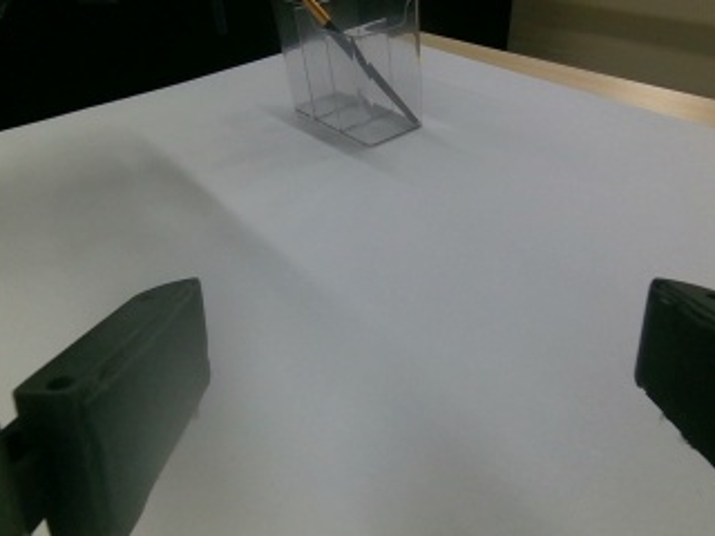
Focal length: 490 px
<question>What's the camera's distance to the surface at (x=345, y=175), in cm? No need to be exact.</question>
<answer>36 centimeters</answer>
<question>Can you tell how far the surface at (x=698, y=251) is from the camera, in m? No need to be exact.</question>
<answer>0.25 meters</answer>
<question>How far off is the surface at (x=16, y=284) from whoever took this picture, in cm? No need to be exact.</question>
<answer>31 centimeters</answer>
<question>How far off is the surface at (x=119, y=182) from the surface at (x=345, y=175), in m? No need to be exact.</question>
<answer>0.19 meters</answer>
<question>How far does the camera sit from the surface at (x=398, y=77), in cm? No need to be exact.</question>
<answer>37 centimeters</answer>
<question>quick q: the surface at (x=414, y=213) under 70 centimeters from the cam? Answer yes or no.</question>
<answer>yes</answer>
